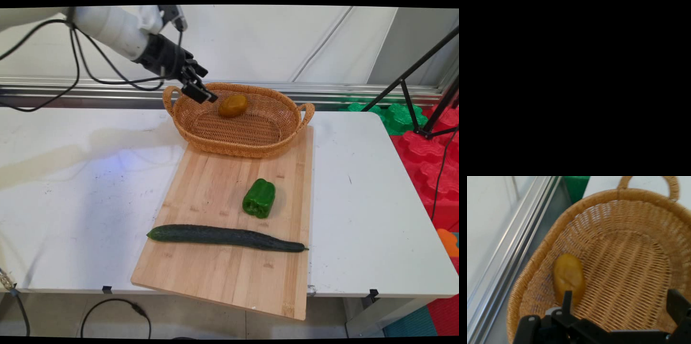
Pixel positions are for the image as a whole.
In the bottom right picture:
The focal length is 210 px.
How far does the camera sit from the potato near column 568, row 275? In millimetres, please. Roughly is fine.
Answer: 343
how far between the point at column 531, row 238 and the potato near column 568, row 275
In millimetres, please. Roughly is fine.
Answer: 268
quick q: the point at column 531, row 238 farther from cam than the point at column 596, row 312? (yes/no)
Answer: Yes
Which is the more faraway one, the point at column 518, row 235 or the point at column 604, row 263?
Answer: point at column 518, row 235
